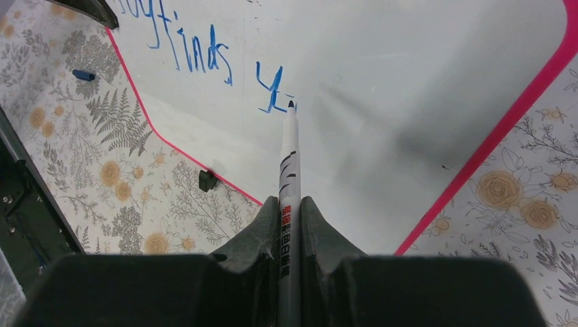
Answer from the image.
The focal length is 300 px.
<question>From the camera's point of view, which is nearer: the point at column 356, row 95 or the point at column 259, row 287?</question>
<answer>The point at column 259, row 287</answer>
<question>Along the viewing direction, how far away is the point at column 65, row 216 in cm?</question>
<answer>About 48.1 cm</answer>
<question>how far away is the point at column 336, row 187 from the camera in this shot
Report lengths in cm.</question>
<answer>About 24.6 cm</answer>
<question>What's the camera's distance to the point at column 540, row 101 in cm?</question>
<answer>About 29.8 cm</answer>
<question>What margin of depth does the point at column 82, row 127 have over the point at column 223, row 18 in cm?</question>
<answer>About 29.7 cm</answer>
